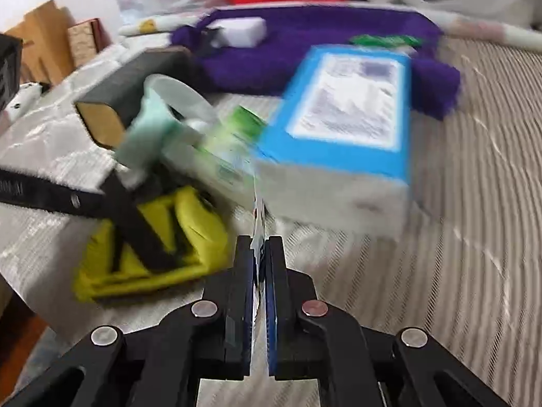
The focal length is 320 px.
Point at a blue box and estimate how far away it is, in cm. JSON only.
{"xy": [331, 160], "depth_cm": 16.8}
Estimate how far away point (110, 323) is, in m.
0.179
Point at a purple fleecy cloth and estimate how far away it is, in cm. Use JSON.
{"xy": [262, 71], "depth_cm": 32.2}
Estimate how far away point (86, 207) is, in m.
0.185
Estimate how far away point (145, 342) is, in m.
0.069
